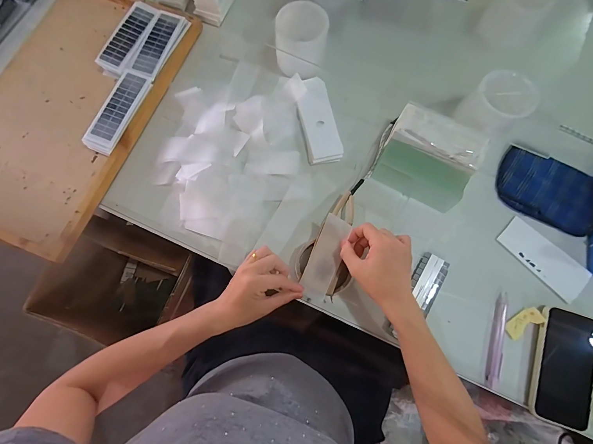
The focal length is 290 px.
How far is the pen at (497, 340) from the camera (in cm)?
44.3
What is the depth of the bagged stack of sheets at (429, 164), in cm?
47.9
